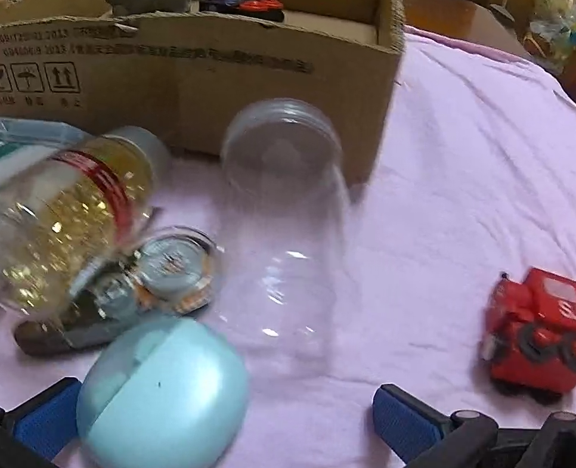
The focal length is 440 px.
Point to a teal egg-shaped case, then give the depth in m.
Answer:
[166, 405], 0.116 m

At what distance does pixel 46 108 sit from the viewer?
21.7cm

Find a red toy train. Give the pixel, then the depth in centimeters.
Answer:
(542, 334), 14.4 centimeters

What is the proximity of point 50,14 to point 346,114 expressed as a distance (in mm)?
249

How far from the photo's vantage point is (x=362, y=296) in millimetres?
184

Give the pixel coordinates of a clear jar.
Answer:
[282, 226]

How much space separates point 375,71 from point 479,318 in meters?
0.11

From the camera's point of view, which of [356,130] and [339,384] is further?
[356,130]

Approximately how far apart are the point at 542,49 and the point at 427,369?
144.51 inches

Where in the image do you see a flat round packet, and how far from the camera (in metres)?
(175, 265), 0.167 metres

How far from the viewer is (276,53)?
0.18m

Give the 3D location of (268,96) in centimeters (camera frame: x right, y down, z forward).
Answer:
(-0.8, -6.2, 19.4)

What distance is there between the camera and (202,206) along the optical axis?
0.679 ft

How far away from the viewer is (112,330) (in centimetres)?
14.8

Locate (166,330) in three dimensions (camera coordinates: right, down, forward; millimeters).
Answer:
(-38, 30, 134)

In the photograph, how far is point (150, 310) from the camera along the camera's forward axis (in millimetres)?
154

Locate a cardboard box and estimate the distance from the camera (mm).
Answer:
(187, 71), 191 mm

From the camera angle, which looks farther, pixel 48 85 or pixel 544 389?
pixel 48 85

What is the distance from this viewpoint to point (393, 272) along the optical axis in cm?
19.4

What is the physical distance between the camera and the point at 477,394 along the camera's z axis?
0.16m

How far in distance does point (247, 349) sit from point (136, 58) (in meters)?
0.14

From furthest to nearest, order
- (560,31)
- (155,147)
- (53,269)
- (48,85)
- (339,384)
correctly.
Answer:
(560,31), (48,85), (155,147), (339,384), (53,269)
